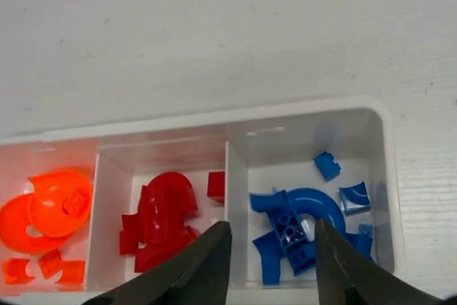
If I wanted my jaws lined up with the tray @ x=304, y=117, how far would I slide sideways?
right by 15 mm
Question for the scene: gripper goes 100 mm ahead in its facing direction — is the tray @ x=304, y=117 still beyond it?
nope
